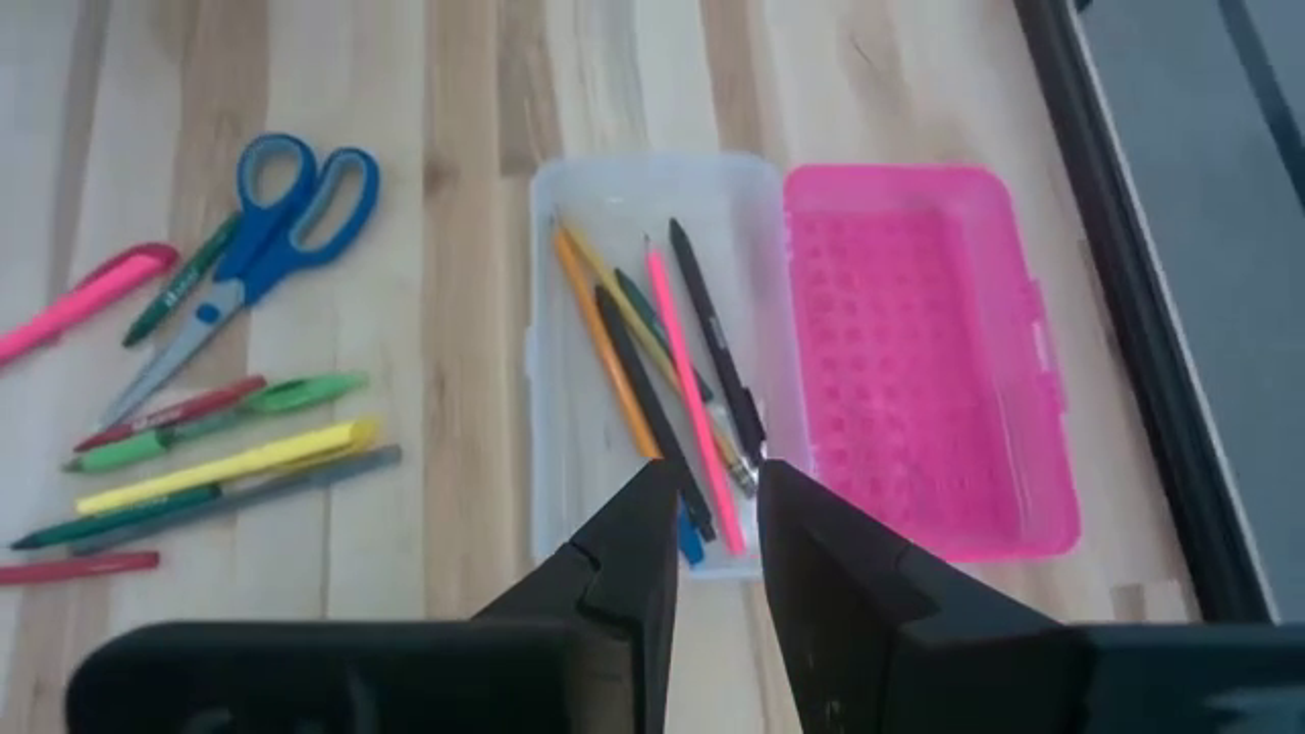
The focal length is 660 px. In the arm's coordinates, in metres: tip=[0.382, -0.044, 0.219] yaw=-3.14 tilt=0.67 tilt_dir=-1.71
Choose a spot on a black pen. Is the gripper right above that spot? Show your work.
Black pen: pixel (741, 404)
Spot straight below the gripper: (624, 547)
Gap right in the picture ~ 0.058 m
Gap up in the picture ~ 0.071 m
Picture right, in the arm's axes = (cos(yaw), sin(yaw)) = (cos(-3.14), sin(-3.14)) = (-1.000, -0.002)
Picture up, in the arm's axes = (-sin(yaw), cos(yaw)) = (0.002, -1.000)
Move = gap right * picture right + gap up * picture up = 0.058 * (-1.000, -0.002) + 0.071 * (0.002, -1.000) = (-0.058, -0.071) m
Target = tip + move = (0.382, -0.044) + (-0.058, -0.071) = (0.324, -0.115) m
Distance to move = sqrt((-0.058)**2 + (-0.071)**2) = 0.092 m
Lined up (within 0.02 m)? 0.092 >= 0.02, so no
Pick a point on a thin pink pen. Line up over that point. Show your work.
Thin pink pen: pixel (659, 278)
Spot straight below the gripper: (624, 547)
Gap right in the picture ~ 0.016 m
Gap up in the picture ~ 0.141 m
Picture right, in the arm's axes = (cos(yaw), sin(yaw)) = (cos(-3.14), sin(-3.14)) = (-1.000, -0.002)
Picture up, in the arm's axes = (-sin(yaw), cos(yaw)) = (0.002, -1.000)
Move = gap right * picture right + gap up * picture up = 0.016 * (-1.000, -0.002) + 0.141 * (0.002, -1.000) = (-0.016, -0.141) m
Target = tip + move = (0.382, -0.044) + (-0.016, -0.141) = (0.366, -0.185) m
Distance to move = sqrt((-0.016)**2 + (-0.141)**2) = 0.142 m
Lined up before the move (within 0.02 m)? 0.142 >= 0.02, so no
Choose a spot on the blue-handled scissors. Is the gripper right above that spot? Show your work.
Blue-handled scissors: pixel (266, 255)
Spot straight below the gripper: (624, 547)
Gap right in the picture ~ -0.192 m
Gap up in the picture ~ 0.145 m
Picture right, in the arm's axes = (cos(yaw), sin(yaw)) = (cos(-3.14), sin(-3.14)) = (-1.000, -0.002)
Picture up, in the arm's axes = (-sin(yaw), cos(yaw)) = (0.002, -1.000)
Move = gap right * picture right + gap up * picture up = -0.192 * (-1.000, -0.002) + 0.145 * (0.002, -1.000) = (0.192, -0.145) m
Target = tip + move = (0.382, -0.044) + (0.192, -0.145) = (0.574, -0.189) m
Distance to move = sqrt(0.192**2 + (-0.145)**2) = 0.241 m
Lined up (within 0.02 m)? 0.241 >= 0.02, so no
